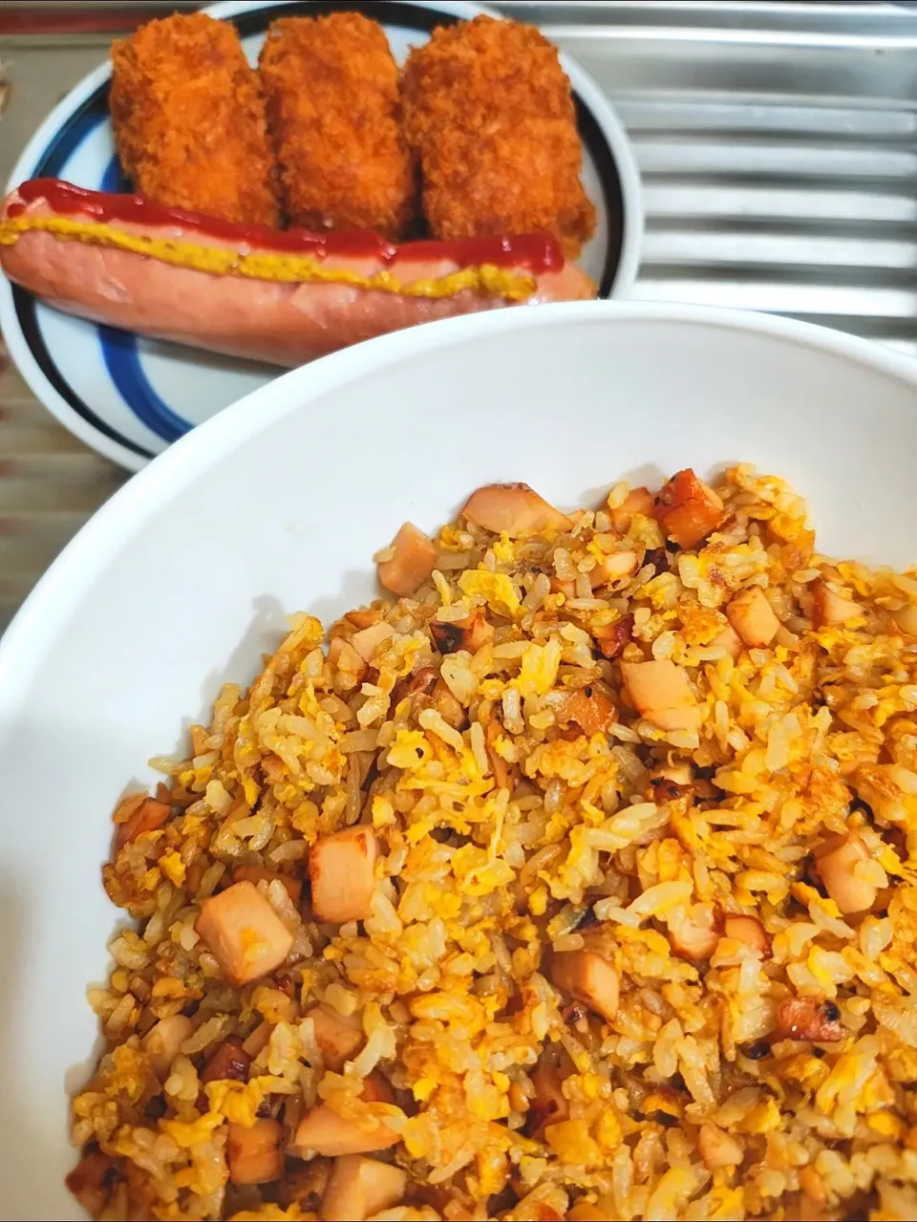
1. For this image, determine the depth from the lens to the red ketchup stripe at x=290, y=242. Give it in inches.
From the lens, the red ketchup stripe at x=290, y=242 is about 14.1 inches away.
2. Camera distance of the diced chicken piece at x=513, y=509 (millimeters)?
Relative to the camera, the diced chicken piece at x=513, y=509 sits at a depth of 316 millimeters.
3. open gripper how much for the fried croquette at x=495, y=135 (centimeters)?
The physical width of the fried croquette at x=495, y=135 comes out to 4.4 centimeters.
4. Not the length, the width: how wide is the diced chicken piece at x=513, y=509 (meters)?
To grasp the diced chicken piece at x=513, y=509, the gripper must open about 0.011 meters.
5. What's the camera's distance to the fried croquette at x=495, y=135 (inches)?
The range from the camera to the fried croquette at x=495, y=135 is 15.3 inches.
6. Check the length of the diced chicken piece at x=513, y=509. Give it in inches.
A ruler laid along the diced chicken piece at x=513, y=509 would read about 0.9 inches.
